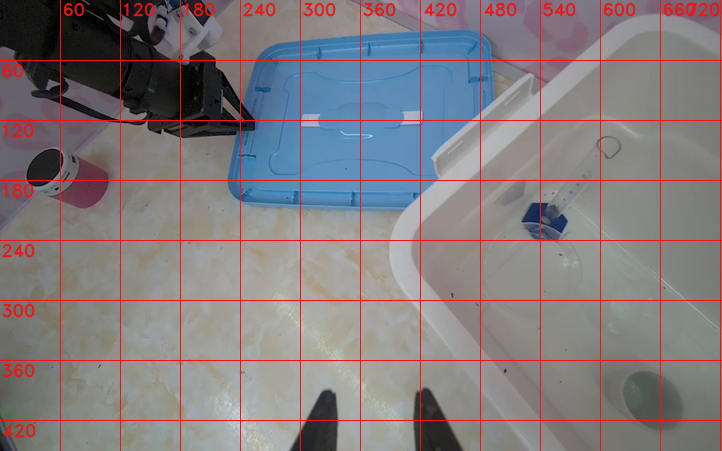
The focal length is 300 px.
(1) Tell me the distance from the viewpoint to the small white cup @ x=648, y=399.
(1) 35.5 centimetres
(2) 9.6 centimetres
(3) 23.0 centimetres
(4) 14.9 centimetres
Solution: 3
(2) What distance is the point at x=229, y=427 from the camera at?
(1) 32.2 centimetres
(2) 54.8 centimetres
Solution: 1
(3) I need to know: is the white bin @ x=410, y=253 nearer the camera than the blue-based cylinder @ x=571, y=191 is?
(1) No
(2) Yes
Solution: 2
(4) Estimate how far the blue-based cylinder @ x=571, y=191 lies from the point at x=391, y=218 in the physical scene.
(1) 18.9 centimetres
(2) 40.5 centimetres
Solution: 1
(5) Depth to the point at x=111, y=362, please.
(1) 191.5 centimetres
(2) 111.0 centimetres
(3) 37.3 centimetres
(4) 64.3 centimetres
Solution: 3
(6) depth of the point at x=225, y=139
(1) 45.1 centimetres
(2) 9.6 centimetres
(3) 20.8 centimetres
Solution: 1
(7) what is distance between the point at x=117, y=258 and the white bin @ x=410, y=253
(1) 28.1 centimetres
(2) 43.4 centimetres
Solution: 2
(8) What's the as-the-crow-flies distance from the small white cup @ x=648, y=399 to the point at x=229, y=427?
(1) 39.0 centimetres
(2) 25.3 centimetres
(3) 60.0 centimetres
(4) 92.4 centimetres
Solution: 1
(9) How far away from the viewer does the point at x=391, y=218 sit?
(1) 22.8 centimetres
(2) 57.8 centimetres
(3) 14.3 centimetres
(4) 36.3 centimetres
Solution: 4
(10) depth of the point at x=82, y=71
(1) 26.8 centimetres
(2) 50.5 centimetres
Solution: 1
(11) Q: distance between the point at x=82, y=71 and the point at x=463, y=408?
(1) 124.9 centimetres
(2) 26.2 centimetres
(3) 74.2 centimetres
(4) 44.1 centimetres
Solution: 4
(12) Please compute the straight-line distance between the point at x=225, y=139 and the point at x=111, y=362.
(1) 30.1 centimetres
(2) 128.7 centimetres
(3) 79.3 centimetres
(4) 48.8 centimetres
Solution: 1
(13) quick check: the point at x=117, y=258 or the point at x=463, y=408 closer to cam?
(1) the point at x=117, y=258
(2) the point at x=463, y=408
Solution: 2
